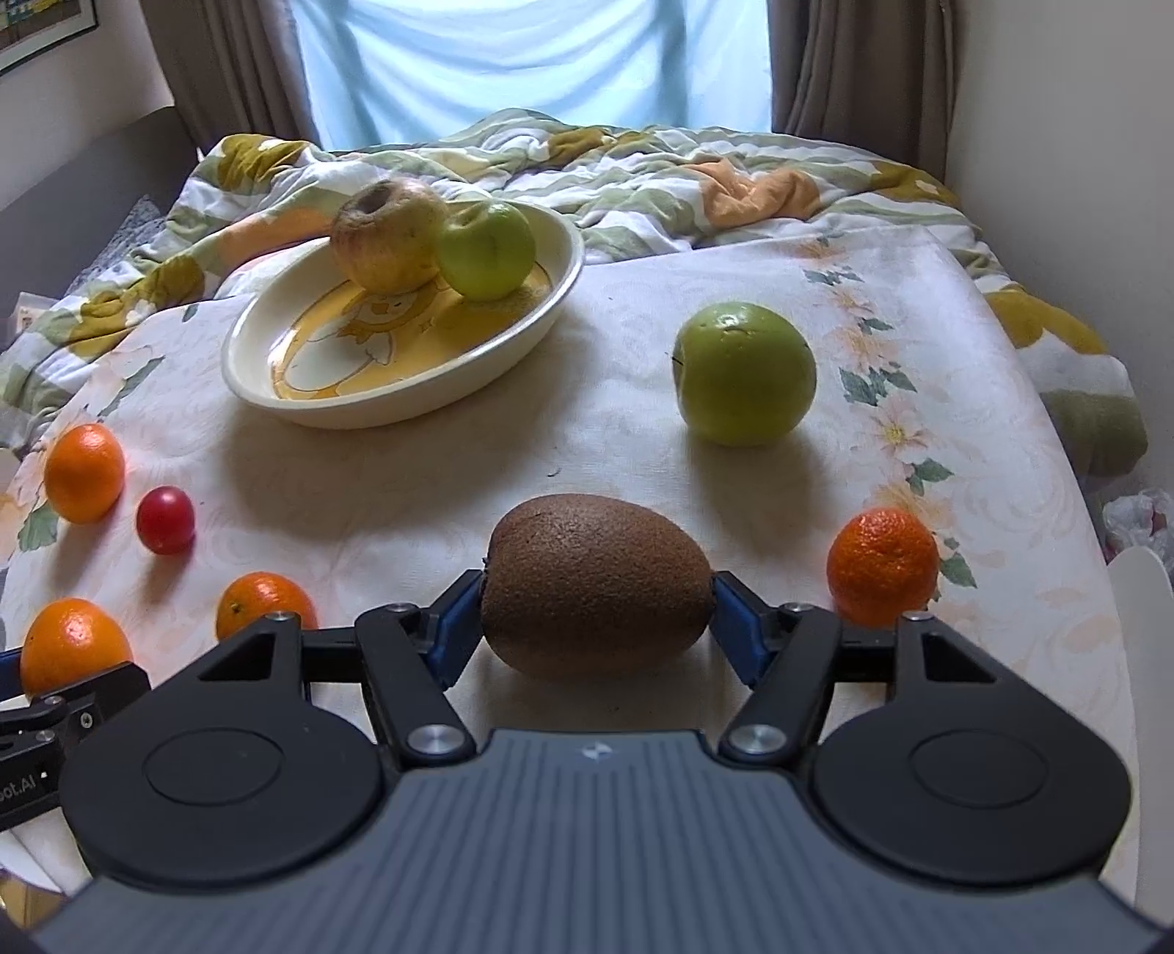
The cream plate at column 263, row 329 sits 26.9 centimeters from the camera.
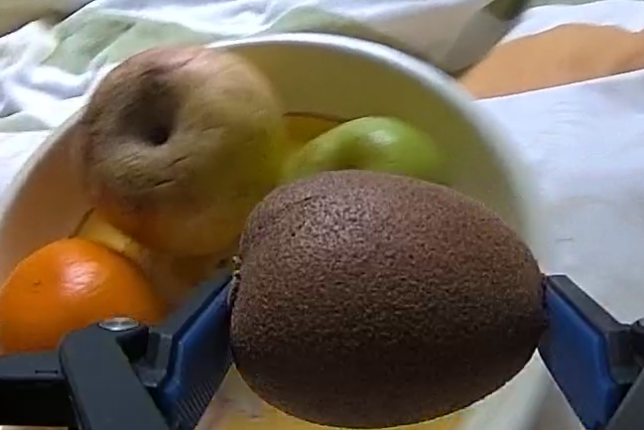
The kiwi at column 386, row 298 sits 11.2 centimeters from the camera.
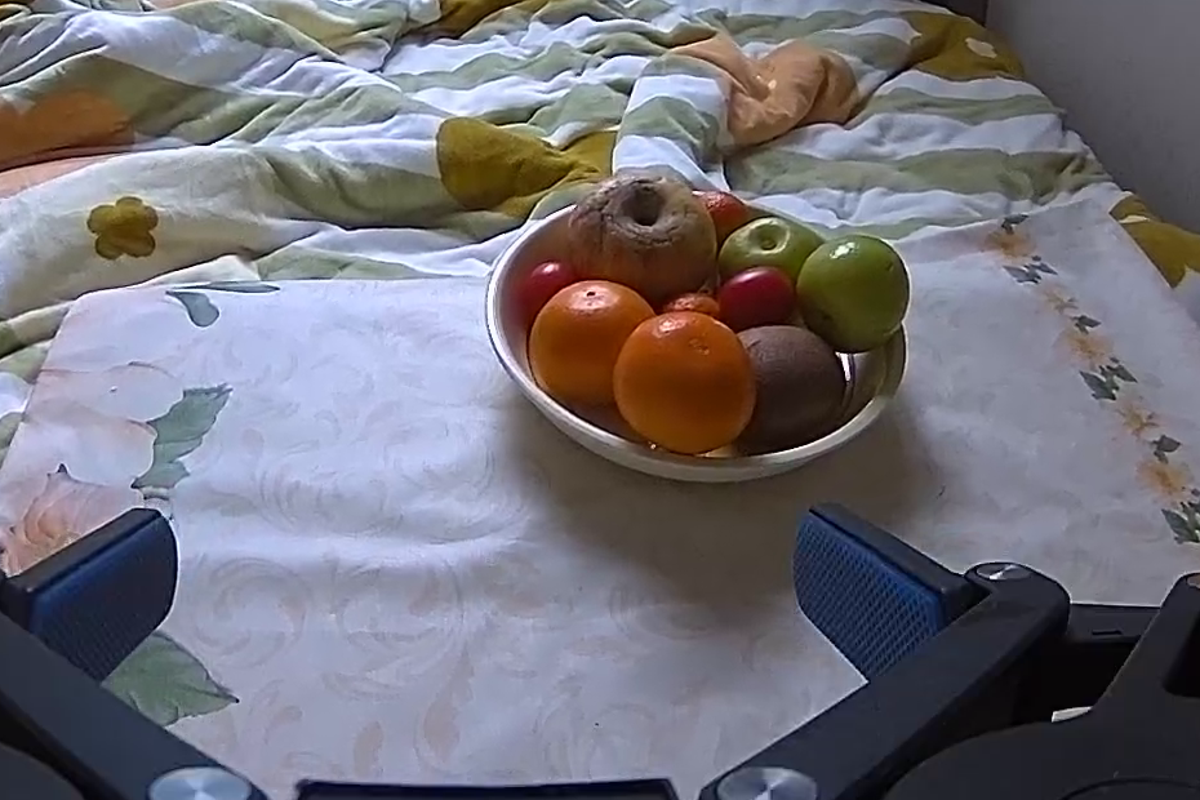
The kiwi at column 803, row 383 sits 39.7 centimeters from the camera.
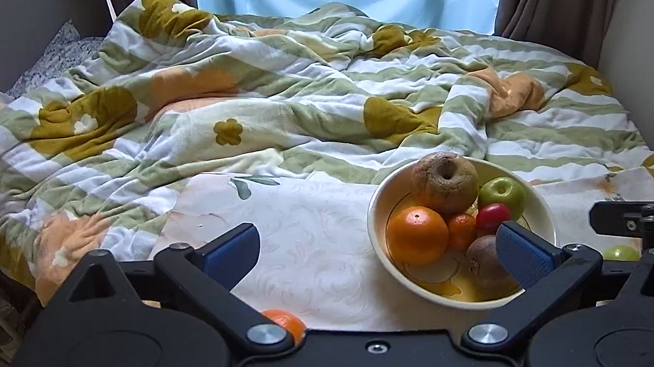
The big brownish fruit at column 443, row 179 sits 37.2 centimeters from the camera.
